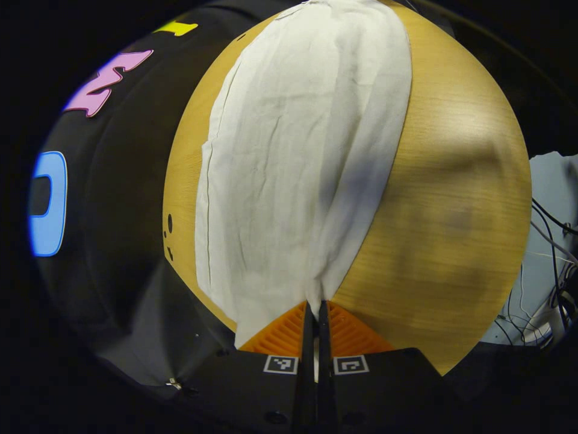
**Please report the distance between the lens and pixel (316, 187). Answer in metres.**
Looks like 0.149 m.

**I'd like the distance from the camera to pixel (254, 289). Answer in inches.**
It's about 7.8 in away.

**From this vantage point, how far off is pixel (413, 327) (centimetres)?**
About 10.1 cm.

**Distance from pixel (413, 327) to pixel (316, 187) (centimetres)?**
That's roughly 14.9 cm.

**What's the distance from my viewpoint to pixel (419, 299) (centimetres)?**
9.9 cm or so.

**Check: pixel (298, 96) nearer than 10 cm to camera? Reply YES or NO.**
NO

